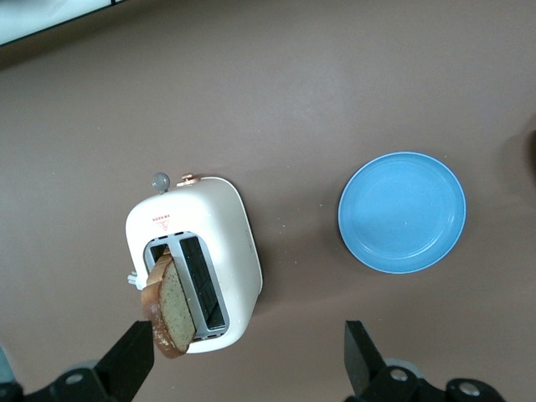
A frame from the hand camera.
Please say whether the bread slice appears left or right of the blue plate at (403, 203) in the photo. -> Left
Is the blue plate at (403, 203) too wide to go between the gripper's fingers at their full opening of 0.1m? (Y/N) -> Y
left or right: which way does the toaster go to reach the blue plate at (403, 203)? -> Right
